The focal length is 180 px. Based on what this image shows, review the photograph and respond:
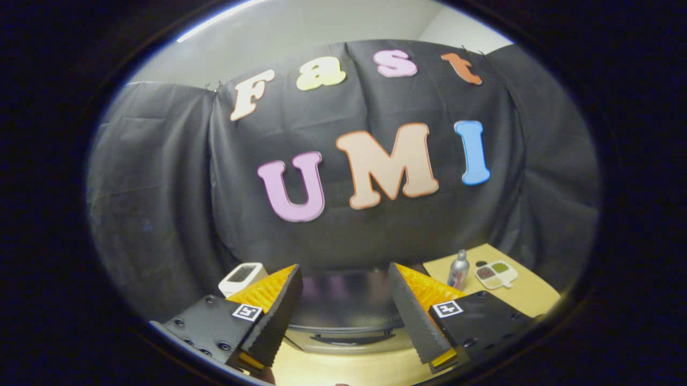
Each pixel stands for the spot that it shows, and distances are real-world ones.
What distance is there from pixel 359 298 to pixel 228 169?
87.3cm

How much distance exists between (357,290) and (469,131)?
84.8cm

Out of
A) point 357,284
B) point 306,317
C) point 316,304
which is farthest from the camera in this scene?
point 357,284

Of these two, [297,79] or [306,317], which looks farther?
[297,79]

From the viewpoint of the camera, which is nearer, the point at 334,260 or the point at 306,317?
the point at 306,317

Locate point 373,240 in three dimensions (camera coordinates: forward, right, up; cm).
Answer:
(70.5, 10.7, -19.5)

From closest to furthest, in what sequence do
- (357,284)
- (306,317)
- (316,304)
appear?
(306,317)
(316,304)
(357,284)

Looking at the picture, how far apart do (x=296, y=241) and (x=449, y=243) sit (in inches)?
27.25

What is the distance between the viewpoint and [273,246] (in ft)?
2.491

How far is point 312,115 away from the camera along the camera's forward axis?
0.643 metres

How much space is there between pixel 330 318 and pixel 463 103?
1066 mm

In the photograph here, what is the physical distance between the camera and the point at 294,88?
2.093ft

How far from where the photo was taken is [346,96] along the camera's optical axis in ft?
2.010

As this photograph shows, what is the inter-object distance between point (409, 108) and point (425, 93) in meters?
0.133

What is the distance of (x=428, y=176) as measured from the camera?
628 mm

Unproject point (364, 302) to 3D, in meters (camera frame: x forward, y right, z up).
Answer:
(0.452, 0.050, -0.362)

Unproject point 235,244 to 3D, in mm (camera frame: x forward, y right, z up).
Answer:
(790, -610, -276)

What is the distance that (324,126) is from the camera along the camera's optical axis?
640 mm

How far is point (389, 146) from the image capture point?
62.1cm

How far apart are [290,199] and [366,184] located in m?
0.327

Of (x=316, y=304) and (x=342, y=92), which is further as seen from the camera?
(x=342, y=92)

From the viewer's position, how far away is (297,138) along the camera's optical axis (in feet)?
2.177

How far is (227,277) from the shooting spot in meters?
0.439
